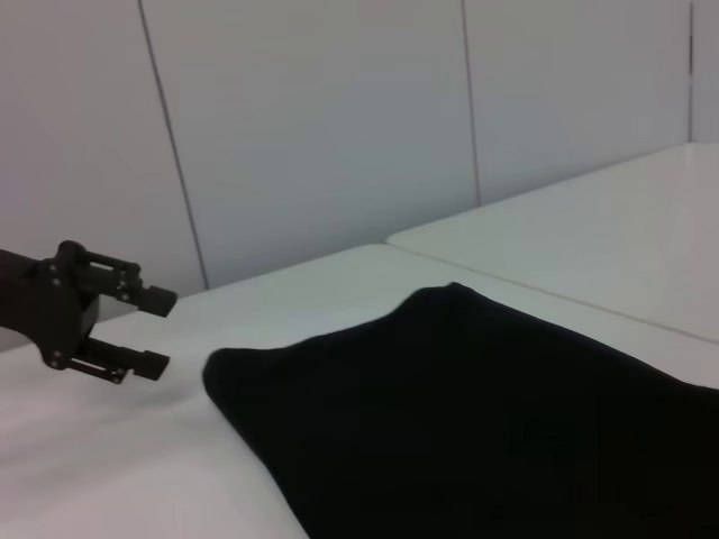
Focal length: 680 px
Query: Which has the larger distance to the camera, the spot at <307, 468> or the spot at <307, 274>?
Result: spot at <307, 274>
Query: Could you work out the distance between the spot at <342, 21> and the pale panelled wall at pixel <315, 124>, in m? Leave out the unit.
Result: 0.122
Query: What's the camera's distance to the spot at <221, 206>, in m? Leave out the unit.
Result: 0.798
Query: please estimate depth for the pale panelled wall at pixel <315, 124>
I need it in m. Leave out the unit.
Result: 0.824
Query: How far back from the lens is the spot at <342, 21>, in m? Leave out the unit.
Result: 0.808
